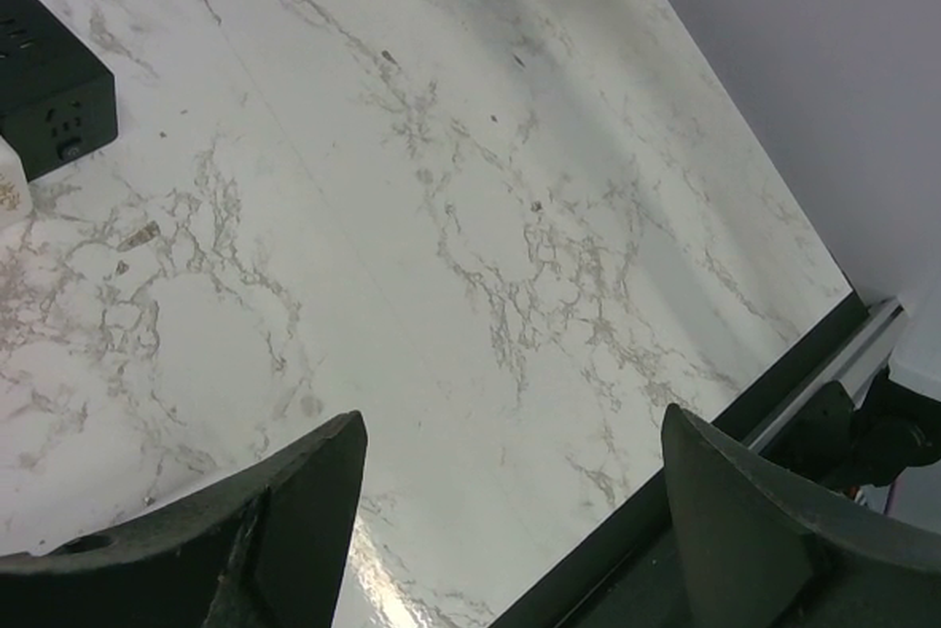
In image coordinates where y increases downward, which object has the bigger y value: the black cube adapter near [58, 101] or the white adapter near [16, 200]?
The white adapter.

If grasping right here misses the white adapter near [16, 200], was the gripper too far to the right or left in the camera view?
Right.

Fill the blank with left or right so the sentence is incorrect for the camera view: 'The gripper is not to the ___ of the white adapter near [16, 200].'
Right.

